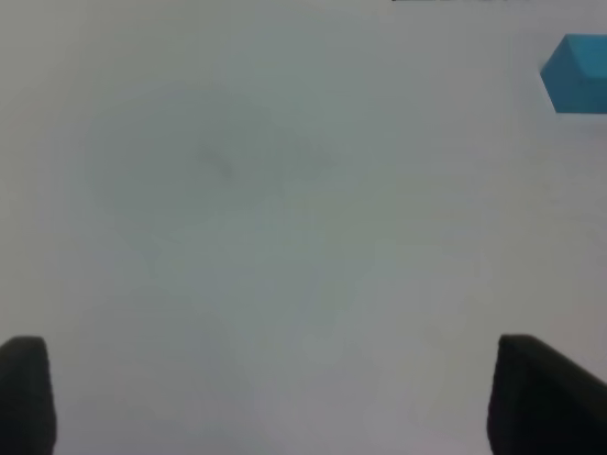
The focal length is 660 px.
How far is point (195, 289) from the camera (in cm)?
36.2
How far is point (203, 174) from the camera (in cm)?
40.9
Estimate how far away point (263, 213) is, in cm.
39.6
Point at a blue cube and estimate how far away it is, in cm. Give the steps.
Location: (574, 75)
Edges: (574, 34), (574, 112)
Apparent size = 112 - 34 = 78 px
Actual size ≈ 5.3 cm
Distance from the camera = focal length * actual size / apparent size = 660 * 5.3 / 78 = 44.8 cm
